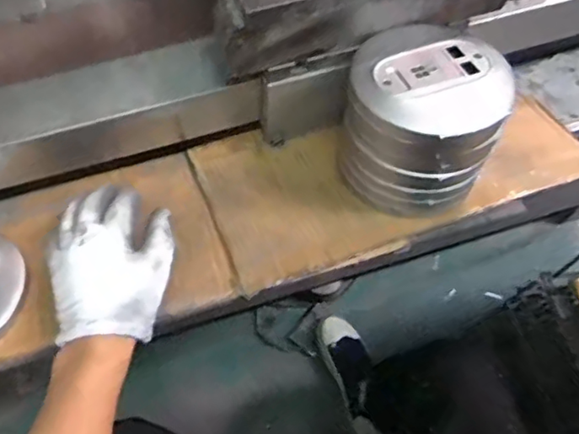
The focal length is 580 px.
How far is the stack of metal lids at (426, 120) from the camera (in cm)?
54.1
